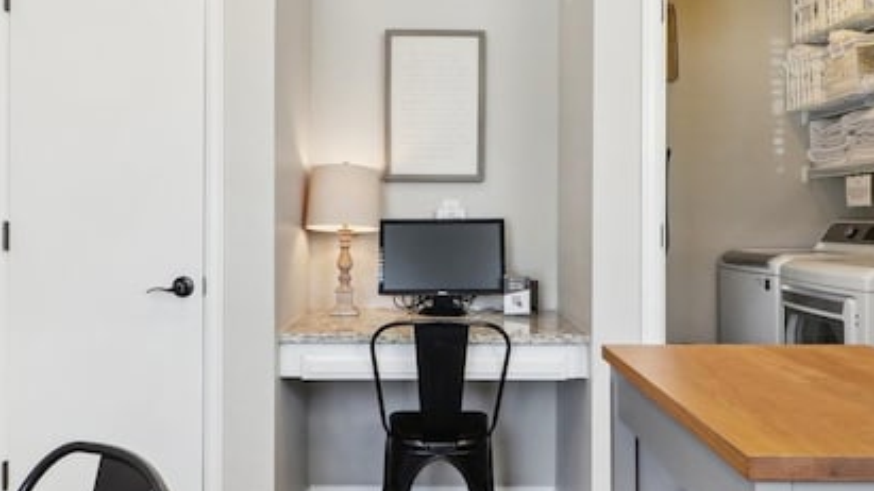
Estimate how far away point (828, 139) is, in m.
3.920
